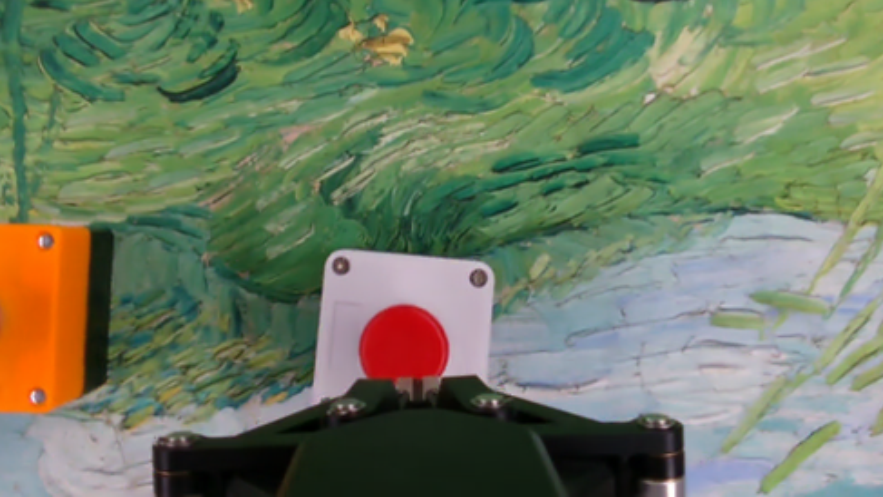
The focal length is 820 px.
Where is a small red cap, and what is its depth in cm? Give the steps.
Location: (403, 338)
Edges: (359, 341), (448, 341)
Size in the image = 448 − 359 = 89 px
Physical size ≈ 3.4 cm
Distance = focal length × physical size / size in the image = 820 × 3.4 / 89 = 31.3 cm
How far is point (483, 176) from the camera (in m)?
0.41
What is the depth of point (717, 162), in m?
0.42
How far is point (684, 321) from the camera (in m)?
0.41
